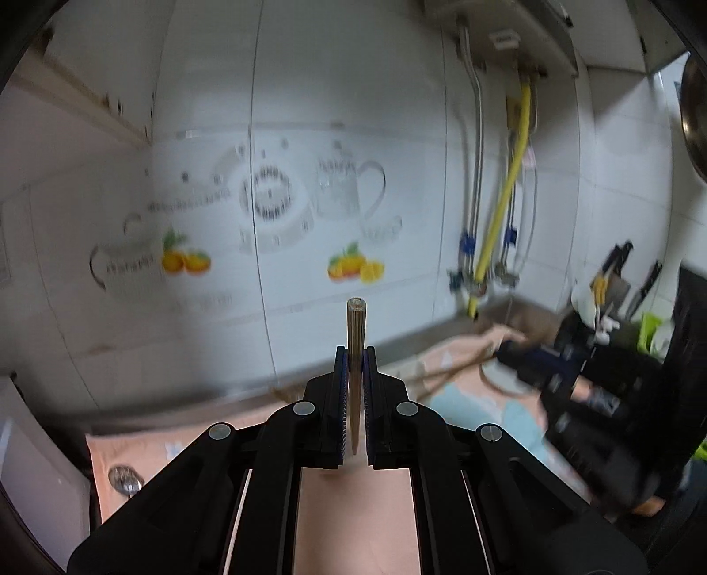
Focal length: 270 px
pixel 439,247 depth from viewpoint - 48.9 cm
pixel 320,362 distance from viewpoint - 44.0 cm
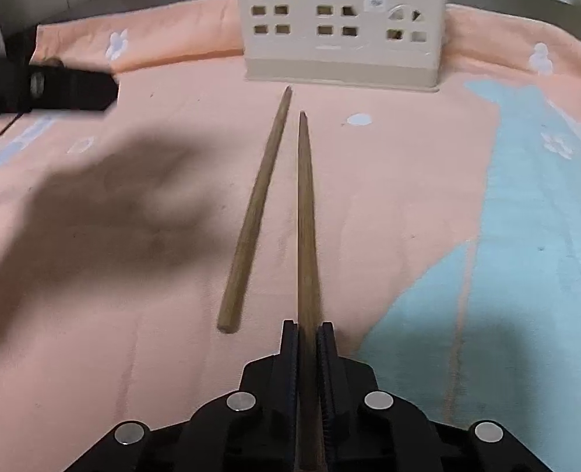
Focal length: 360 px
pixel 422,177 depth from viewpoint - 20.2 cm
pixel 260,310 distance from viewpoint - 14.4 cm
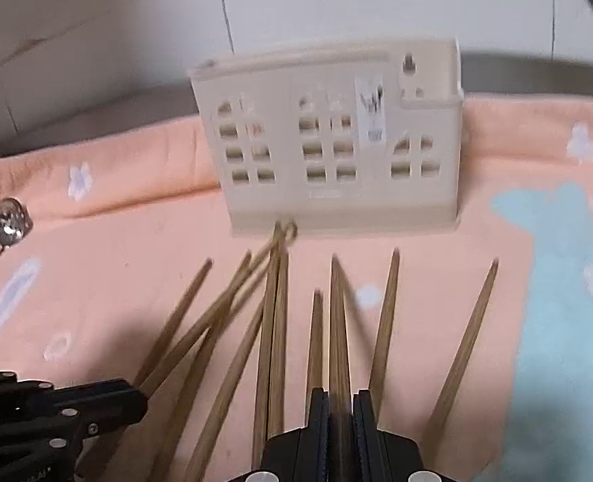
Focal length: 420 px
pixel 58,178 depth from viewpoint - 46.2 cm
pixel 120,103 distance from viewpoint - 42.0 cm
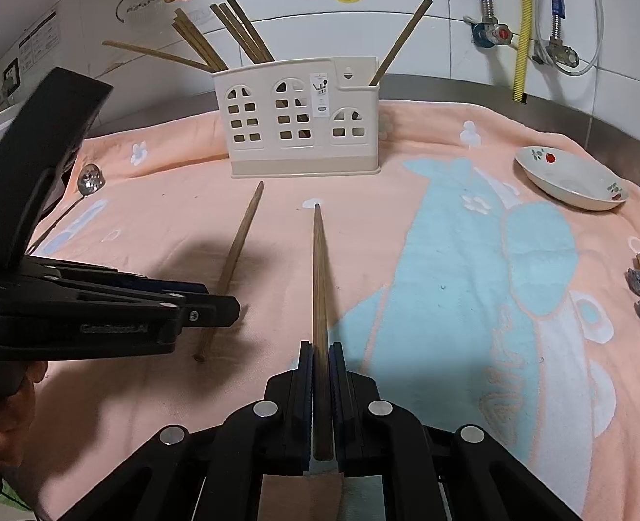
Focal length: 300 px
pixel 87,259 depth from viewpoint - 25.3 cm
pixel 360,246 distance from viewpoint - 23.2 cm
